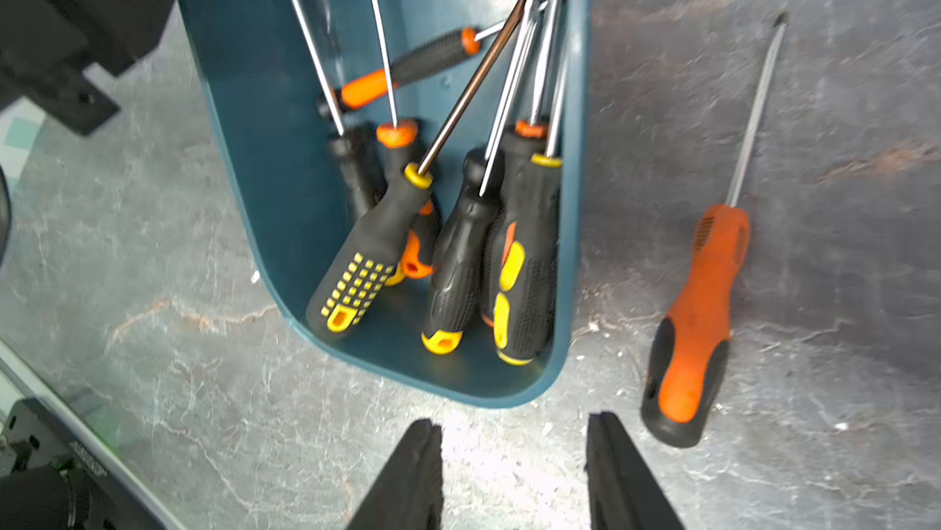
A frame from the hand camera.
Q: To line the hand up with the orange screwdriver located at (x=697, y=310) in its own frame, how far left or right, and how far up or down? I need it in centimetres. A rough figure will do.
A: 8 centimetres to the right, 4 centimetres down.
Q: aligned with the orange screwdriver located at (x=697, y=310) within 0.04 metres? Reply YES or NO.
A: NO.
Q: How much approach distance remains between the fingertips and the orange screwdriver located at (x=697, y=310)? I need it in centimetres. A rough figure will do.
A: Approximately 9 centimetres.
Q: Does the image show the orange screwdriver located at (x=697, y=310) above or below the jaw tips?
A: Above.
